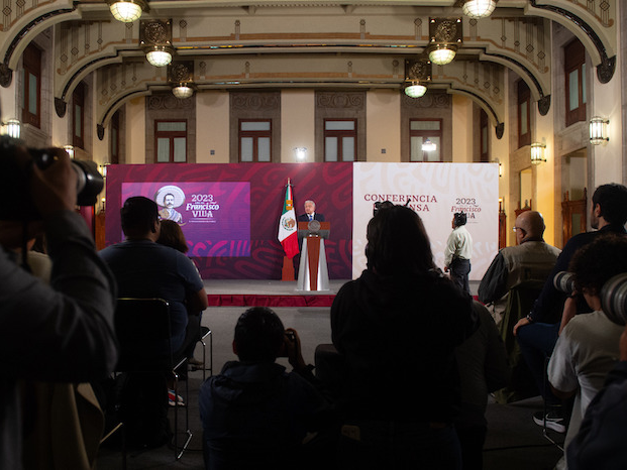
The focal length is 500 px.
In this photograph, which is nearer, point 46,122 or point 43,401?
point 43,401

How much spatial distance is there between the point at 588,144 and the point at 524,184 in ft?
10.4

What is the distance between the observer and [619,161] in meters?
7.50

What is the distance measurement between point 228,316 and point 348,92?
28.7 feet

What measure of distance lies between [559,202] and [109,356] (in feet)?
33.6

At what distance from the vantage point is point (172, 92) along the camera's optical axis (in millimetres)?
13183

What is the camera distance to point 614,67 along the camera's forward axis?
764 cm

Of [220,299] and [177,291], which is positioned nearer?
[177,291]

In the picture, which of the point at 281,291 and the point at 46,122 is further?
the point at 46,122

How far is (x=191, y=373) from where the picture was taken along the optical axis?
3612 mm

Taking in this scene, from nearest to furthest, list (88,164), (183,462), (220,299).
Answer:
1. (88,164)
2. (183,462)
3. (220,299)

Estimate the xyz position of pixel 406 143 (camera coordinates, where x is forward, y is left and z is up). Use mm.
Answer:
(12939, -2426, 2386)

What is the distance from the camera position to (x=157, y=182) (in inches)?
368

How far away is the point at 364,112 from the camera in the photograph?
13.0 metres

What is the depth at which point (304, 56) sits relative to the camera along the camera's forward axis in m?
12.1

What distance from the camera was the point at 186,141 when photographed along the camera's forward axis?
1317 cm

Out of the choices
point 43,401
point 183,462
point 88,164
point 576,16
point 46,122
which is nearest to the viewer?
point 88,164

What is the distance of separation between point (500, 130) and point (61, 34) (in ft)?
32.8

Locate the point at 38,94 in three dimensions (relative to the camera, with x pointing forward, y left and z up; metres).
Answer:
(9.86, 5.43, 2.78)

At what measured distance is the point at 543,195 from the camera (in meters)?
10.1

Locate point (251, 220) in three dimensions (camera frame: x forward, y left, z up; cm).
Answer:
(942, 117, 28)

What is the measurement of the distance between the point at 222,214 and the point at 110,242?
87.3 inches

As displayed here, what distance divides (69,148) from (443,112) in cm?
901
